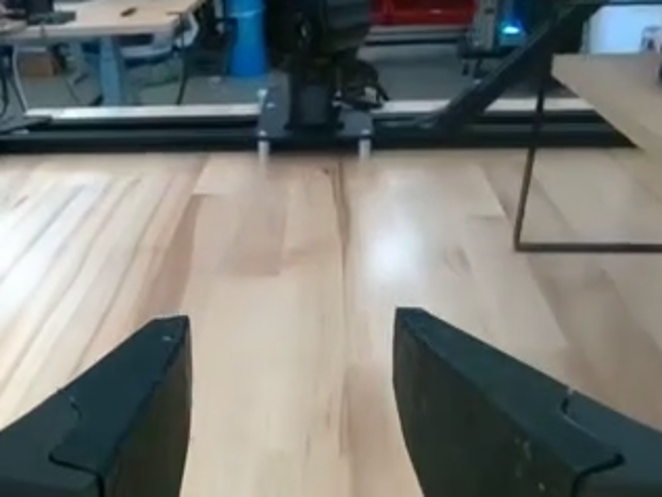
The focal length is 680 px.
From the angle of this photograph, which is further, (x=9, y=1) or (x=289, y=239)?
(x=9, y=1)

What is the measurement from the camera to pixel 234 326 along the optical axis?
0.441 meters

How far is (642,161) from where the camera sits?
712 millimetres

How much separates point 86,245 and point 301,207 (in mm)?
191

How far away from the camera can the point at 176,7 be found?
215.6 centimetres

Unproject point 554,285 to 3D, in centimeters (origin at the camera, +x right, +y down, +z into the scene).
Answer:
(15.2, 2.5, 49.7)

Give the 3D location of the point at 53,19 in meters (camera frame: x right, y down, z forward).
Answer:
(-0.848, -0.699, 1.943)

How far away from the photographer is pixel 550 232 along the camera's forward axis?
1.861ft

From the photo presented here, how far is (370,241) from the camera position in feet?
1.809

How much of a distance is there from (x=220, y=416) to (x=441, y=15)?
464.5 centimetres

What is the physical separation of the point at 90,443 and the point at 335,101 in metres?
0.700

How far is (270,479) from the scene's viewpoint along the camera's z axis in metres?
0.329

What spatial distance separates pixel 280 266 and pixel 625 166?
0.384m

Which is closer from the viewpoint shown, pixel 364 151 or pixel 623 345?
pixel 623 345

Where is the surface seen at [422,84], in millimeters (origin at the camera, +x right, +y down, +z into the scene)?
(527, -975, 4093)

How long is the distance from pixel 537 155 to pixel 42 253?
497 mm

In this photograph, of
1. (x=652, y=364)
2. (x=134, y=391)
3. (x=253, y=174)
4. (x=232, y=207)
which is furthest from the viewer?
(x=253, y=174)

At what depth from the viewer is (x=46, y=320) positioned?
0.439 meters

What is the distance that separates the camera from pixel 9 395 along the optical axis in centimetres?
37.1

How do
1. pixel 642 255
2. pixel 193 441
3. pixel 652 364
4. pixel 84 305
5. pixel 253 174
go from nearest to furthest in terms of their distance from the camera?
pixel 193 441 < pixel 652 364 < pixel 84 305 < pixel 642 255 < pixel 253 174

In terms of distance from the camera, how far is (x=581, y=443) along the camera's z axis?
2.69 inches

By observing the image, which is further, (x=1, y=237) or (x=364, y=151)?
(x=364, y=151)

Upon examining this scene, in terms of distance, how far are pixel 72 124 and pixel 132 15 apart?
1.430 meters
